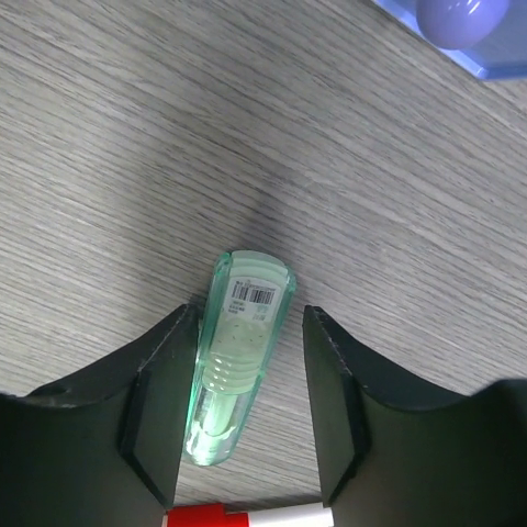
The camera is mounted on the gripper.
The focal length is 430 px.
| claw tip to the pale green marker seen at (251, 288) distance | 0.019 meters |
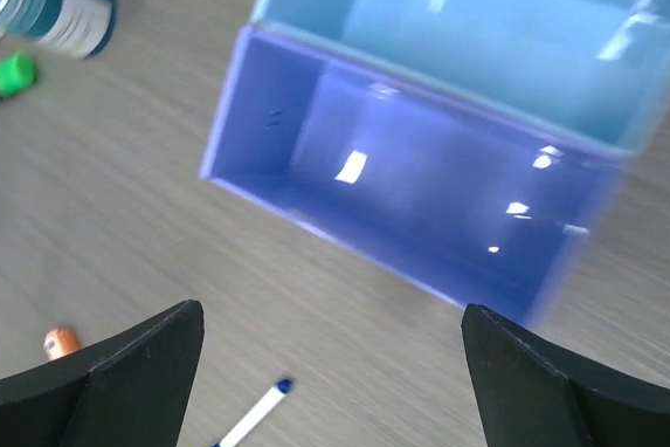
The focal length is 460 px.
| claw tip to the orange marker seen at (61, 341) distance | 0.326 meters |
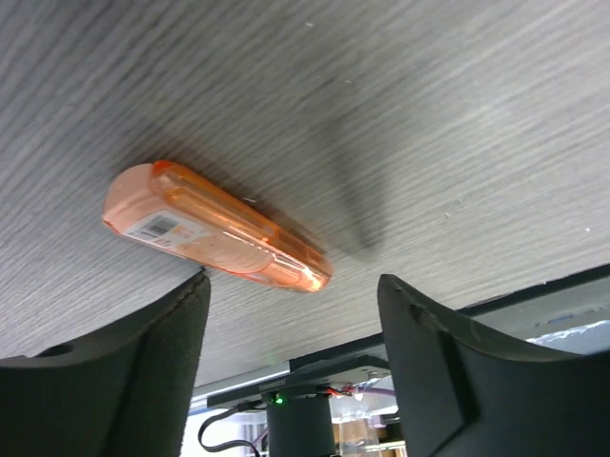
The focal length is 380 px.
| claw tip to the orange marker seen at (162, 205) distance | 0.073 meters |
